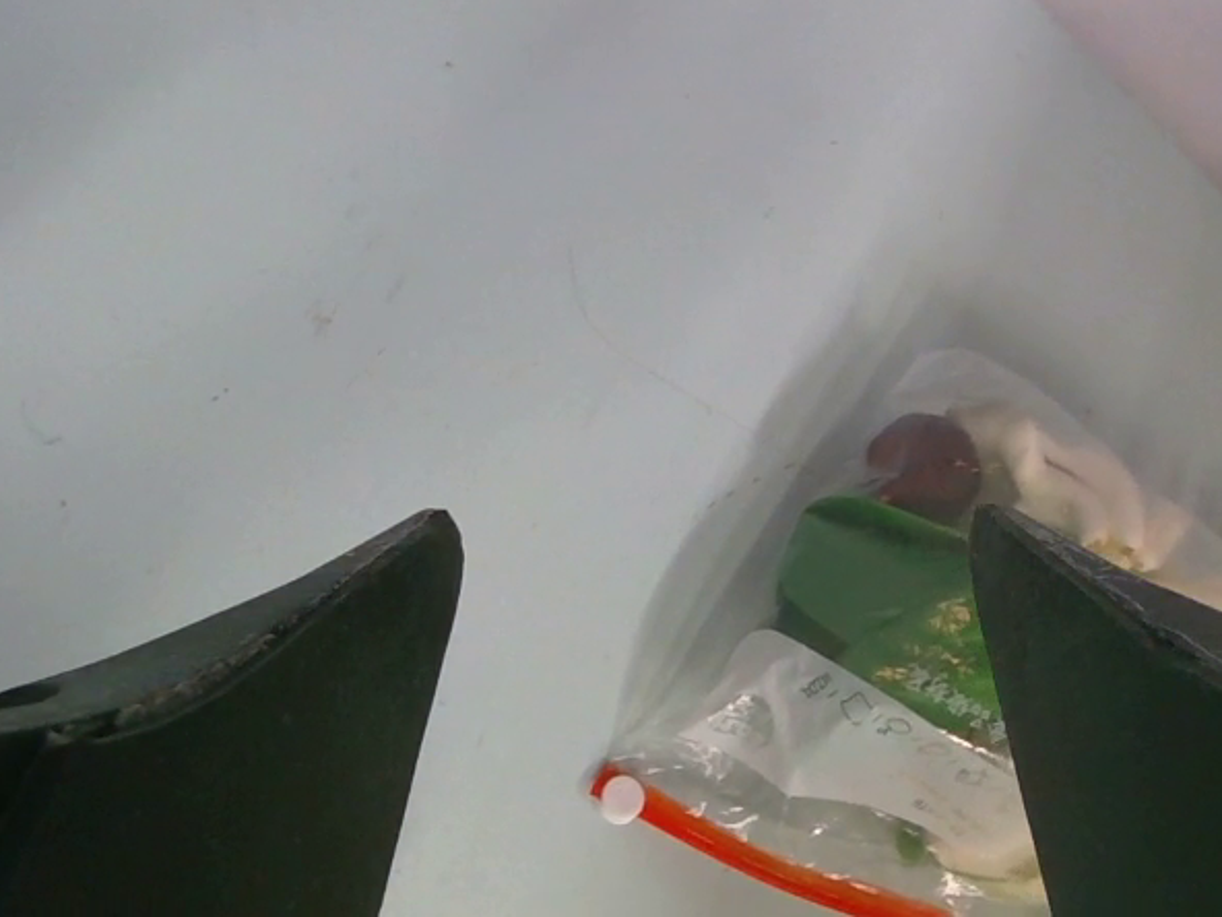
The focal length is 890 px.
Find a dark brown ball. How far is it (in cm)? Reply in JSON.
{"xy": [923, 457], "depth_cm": 38.3}
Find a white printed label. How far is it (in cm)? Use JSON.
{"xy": [801, 719], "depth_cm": 32.9}
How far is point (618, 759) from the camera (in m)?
0.339
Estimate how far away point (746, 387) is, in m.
0.406
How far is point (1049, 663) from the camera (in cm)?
11.3
